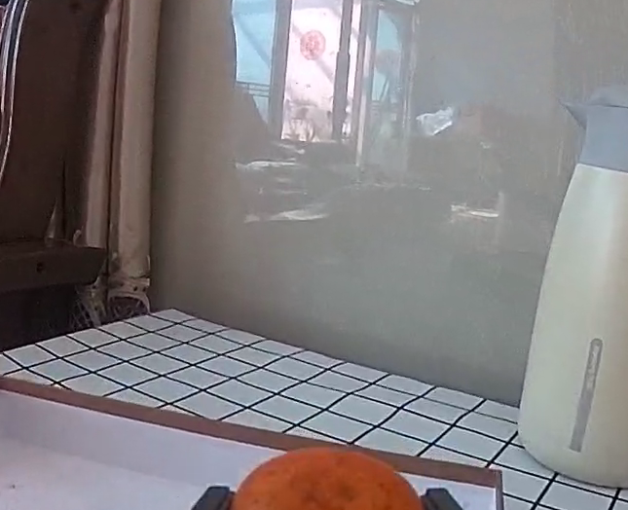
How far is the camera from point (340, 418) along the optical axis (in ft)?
1.839

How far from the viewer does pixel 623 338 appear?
0.446 metres

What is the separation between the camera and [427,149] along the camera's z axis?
26.43 inches

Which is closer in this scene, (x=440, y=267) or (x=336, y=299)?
(x=440, y=267)

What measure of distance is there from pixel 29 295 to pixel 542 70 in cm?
57.3

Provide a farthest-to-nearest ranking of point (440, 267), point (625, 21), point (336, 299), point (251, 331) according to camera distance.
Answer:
point (251, 331) → point (336, 299) → point (440, 267) → point (625, 21)

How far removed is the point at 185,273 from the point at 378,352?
267 millimetres

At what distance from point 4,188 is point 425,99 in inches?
17.79

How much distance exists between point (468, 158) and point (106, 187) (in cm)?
42.9

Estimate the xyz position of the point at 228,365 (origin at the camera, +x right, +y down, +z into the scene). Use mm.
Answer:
(-79, 101, 658)

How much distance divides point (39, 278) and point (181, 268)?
0.597 feet

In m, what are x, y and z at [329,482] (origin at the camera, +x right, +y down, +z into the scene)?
(0.003, 0.039, 0.120)

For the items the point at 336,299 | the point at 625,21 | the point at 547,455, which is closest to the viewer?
the point at 547,455

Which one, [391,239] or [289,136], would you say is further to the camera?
[289,136]

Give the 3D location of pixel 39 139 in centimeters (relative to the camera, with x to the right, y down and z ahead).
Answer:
(-30.8, -13.5, 77.1)

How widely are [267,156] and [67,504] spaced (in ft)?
1.545

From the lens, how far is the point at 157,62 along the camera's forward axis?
0.849 meters

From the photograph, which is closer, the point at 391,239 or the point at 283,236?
the point at 391,239

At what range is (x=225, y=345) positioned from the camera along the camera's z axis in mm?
709

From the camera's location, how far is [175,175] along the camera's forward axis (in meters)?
0.850

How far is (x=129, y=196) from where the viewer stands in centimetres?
83.4

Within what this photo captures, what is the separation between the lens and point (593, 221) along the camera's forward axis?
1.522ft

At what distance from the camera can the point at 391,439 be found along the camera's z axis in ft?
1.734
